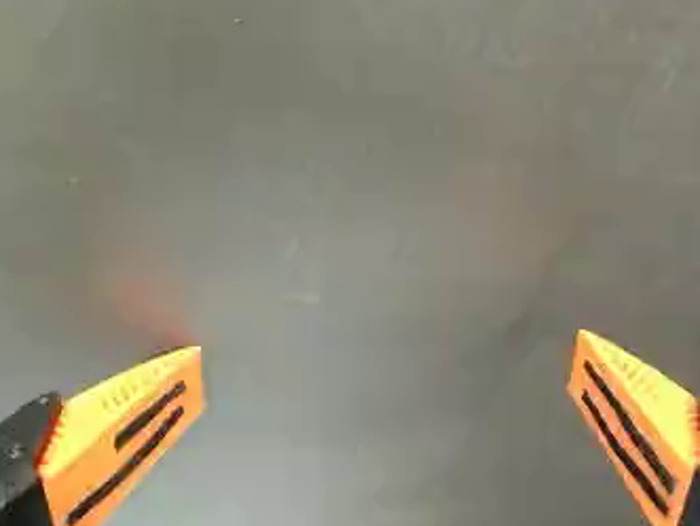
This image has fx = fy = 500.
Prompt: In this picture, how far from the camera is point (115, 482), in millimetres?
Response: Roughly 147 millimetres

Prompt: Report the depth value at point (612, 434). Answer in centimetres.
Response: Roughly 15 centimetres

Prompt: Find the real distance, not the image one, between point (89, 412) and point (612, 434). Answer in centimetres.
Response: Roughly 15 centimetres

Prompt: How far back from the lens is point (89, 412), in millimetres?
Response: Roughly 137 millimetres

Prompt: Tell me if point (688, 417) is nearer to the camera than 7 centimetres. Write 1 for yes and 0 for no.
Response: 0

